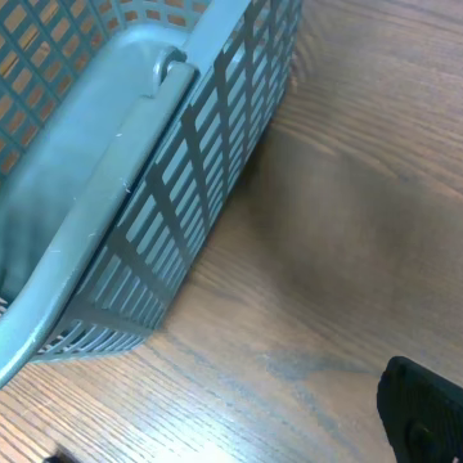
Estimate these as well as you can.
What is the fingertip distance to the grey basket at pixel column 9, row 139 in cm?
41.1
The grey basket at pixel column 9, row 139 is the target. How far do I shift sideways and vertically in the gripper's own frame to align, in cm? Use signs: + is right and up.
-17.8, -3.4
